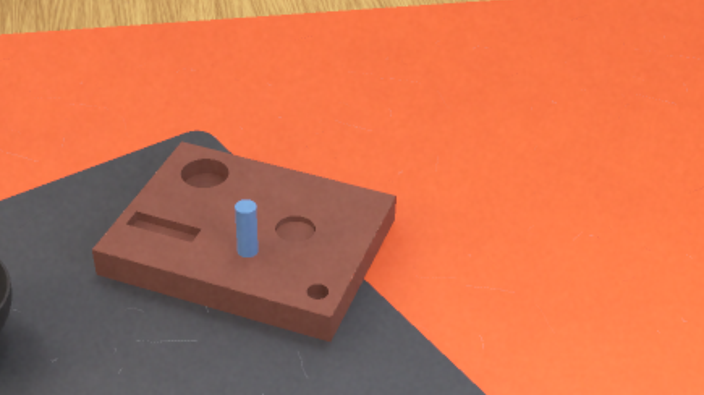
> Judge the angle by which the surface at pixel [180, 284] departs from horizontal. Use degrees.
Around 89 degrees.
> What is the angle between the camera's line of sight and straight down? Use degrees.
Around 51 degrees.
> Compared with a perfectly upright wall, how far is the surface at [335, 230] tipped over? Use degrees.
Around 90 degrees.
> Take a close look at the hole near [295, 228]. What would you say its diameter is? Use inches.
Around 1 in.
